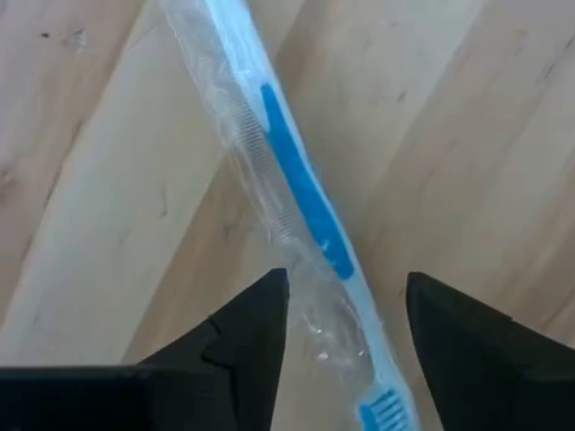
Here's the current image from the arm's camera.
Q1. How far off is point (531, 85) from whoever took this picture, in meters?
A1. 0.109 m

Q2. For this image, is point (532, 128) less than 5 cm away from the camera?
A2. nope

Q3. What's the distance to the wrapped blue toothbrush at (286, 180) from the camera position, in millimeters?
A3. 119 mm

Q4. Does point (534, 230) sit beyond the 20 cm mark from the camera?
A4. nope

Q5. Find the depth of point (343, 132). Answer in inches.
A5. 4.7 in

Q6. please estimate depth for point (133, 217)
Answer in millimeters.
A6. 131 mm

